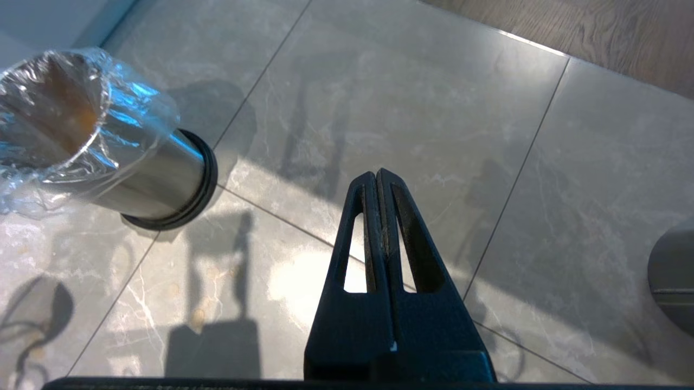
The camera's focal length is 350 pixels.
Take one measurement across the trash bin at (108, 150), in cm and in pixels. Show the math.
Physical span ≈ 23.5 cm
Endpoints: (108, 54), (108, 208)
Span in the image = 208 - 54 = 154 px
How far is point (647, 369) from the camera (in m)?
0.572
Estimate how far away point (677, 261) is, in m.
0.563
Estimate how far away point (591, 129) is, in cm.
68.3
